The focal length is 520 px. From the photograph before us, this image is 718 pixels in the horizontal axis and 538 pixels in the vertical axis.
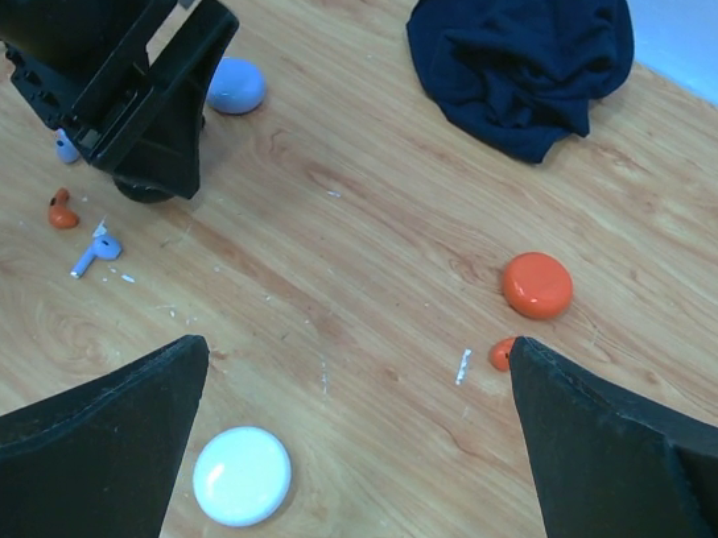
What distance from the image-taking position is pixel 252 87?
1.315 ft

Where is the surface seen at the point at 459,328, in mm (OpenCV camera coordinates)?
(68, 40, 342)

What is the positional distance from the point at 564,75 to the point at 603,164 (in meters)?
0.084

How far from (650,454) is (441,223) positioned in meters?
0.317

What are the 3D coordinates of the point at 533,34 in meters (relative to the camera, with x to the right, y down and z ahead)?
(0.142, -0.190, 0.413)

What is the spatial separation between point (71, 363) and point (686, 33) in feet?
2.023

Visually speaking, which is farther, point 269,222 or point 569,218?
point 569,218

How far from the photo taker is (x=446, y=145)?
0.427m

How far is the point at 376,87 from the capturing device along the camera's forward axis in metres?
0.450

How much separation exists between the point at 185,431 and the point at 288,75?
36.8 cm

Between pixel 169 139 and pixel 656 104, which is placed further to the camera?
pixel 656 104

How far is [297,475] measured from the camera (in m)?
0.282

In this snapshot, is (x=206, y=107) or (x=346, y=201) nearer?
(x=346, y=201)

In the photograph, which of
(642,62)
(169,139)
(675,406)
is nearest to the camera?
(169,139)

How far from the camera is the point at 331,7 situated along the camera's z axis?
1.632 ft

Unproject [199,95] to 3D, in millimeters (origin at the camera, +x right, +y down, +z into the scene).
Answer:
(-83, -90, 272)

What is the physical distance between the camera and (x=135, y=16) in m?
0.233

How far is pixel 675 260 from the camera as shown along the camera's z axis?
40.0 centimetres

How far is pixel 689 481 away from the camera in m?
0.065

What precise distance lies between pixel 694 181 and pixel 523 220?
0.187m

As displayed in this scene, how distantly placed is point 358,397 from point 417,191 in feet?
0.556

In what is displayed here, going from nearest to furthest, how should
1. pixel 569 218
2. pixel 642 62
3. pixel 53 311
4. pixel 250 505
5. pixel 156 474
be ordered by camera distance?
1. pixel 156 474
2. pixel 250 505
3. pixel 53 311
4. pixel 569 218
5. pixel 642 62

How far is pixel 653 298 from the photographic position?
14.88 inches
